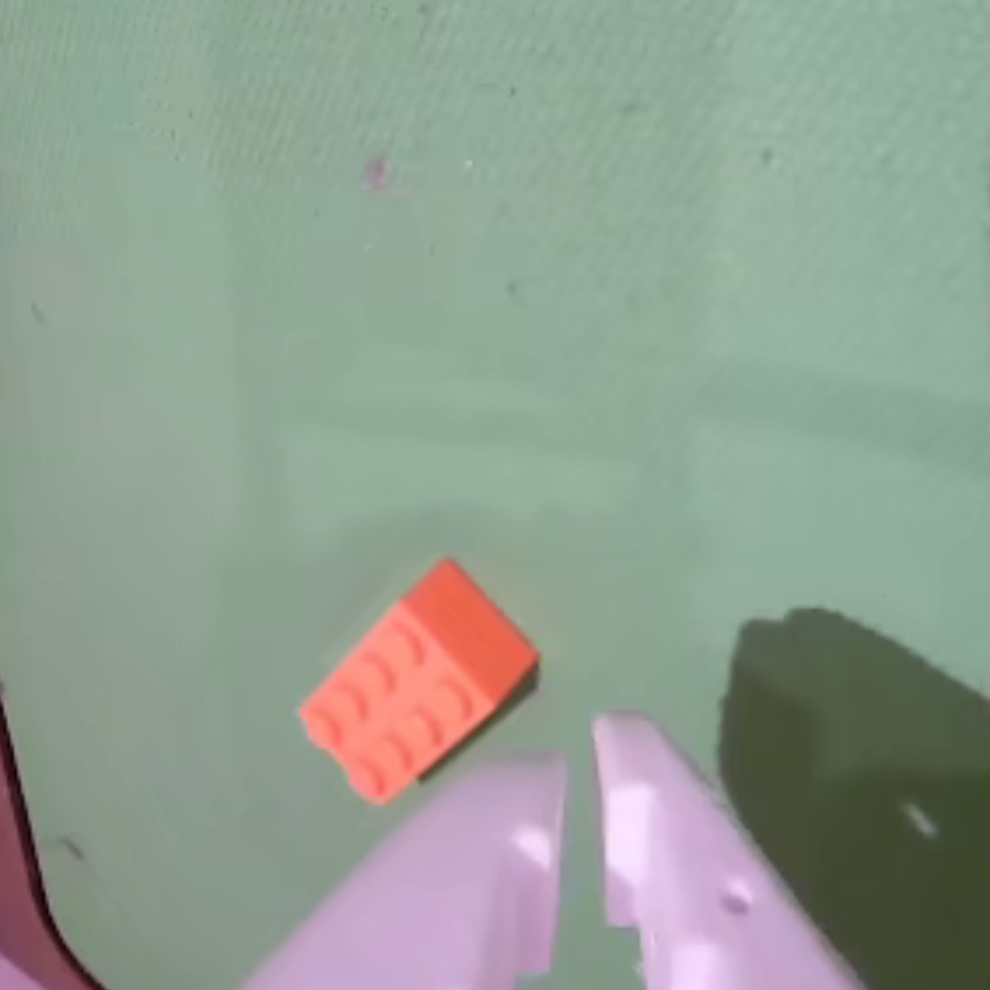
Please report the distance between the lens and the lego block.
a) 157.2 cm
b) 72.1 cm
c) 33.1 cm
d) 15.2 cm
d)
Quick check: width of the lego block?
1.8 cm
